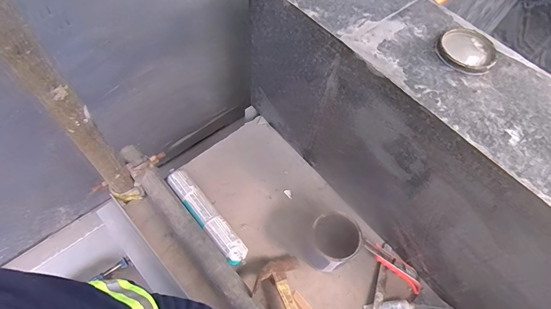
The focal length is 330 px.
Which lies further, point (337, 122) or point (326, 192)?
point (326, 192)

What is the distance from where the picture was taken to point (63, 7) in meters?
0.634

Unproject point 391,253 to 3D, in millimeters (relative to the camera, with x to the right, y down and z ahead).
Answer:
(263, 226, 742)

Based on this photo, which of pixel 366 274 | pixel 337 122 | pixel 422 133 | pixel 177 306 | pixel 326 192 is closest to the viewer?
pixel 177 306

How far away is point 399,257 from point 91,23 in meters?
0.858

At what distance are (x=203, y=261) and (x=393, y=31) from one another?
564 millimetres

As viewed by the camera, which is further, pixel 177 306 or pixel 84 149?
pixel 84 149

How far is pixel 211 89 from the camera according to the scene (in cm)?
111.0

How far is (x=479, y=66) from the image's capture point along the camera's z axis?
0.484m

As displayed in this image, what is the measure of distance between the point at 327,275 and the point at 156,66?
0.705 m

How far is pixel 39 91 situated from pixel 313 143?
1.738 ft

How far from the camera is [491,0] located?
1.129 metres

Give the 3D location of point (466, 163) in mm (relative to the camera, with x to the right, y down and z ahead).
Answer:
(263, 12, 449)

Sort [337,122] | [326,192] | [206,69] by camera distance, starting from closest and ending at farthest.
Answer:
[337,122] < [326,192] < [206,69]

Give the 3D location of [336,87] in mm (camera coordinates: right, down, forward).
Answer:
(109, -120, 583)

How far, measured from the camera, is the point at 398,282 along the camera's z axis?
2.399ft

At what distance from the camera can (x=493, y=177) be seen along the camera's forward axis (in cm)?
42.7

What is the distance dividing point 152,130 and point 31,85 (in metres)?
0.652

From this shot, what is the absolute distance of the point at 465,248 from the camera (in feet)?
1.829

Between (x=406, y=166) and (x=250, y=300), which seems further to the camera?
(x=250, y=300)

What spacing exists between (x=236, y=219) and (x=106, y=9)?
554mm

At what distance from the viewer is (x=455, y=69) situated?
1.595ft

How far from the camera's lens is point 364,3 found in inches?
21.67
